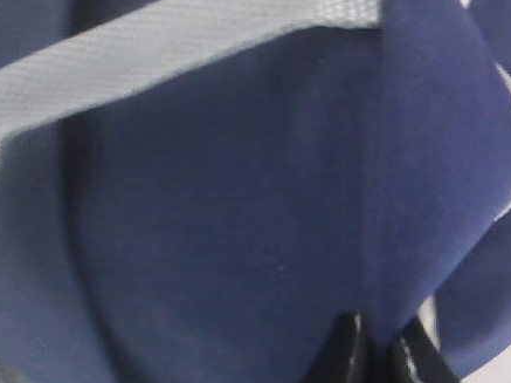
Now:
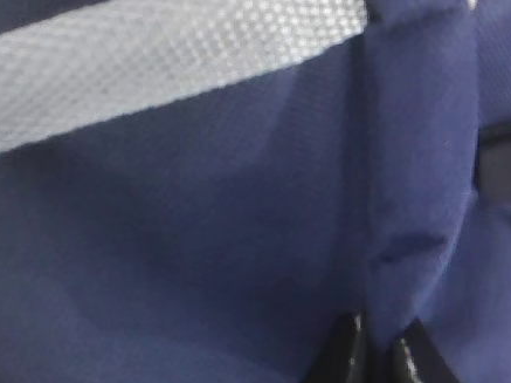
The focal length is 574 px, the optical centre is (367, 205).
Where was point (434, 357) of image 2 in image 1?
on the gripper
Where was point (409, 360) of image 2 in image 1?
on the gripper
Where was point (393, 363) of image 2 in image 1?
on the gripper
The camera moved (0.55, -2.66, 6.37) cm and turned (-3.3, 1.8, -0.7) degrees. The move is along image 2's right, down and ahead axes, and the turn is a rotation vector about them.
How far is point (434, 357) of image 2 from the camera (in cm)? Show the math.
In image 1: it moves with the camera, so can't triangulate
Estimated depth ≈ 9.7 cm
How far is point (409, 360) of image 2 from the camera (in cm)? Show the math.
In image 1: it moves with the camera, so can't triangulate
Estimated depth ≈ 9.6 cm
